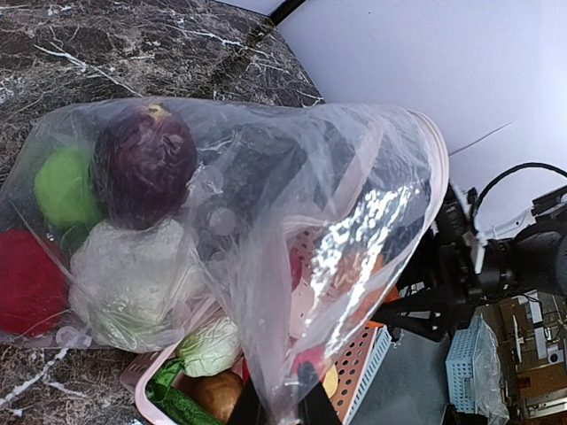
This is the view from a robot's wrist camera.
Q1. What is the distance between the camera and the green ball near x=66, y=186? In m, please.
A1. Close to 0.187 m.

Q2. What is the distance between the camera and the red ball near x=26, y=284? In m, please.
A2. Close to 0.164 m.

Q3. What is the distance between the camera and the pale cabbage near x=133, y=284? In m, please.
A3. Close to 0.170 m.

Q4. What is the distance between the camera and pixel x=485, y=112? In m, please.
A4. Close to 0.583 m.

